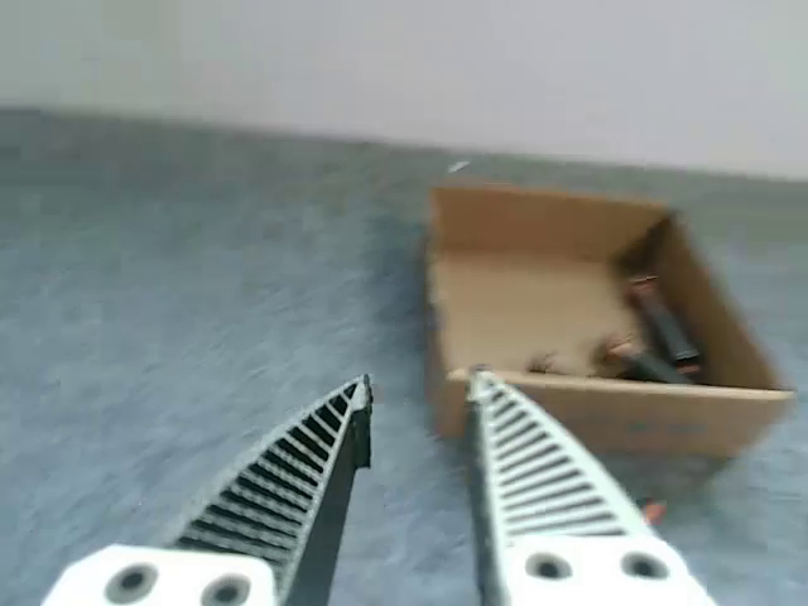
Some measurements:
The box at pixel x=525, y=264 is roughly 16 centimetres across.
